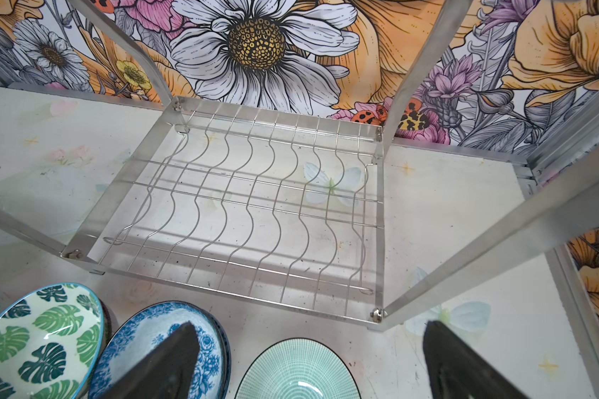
to line up with the blue floral bowl at x=144, y=331, should the gripper go left or right?
Answer:
Left
Which way along the image's horizontal axis does the pale teal ringed bowl at x=297, y=370 need to go to meet the green-patterned bowl at x=40, y=348? Reply with left or right.
Answer:
Left
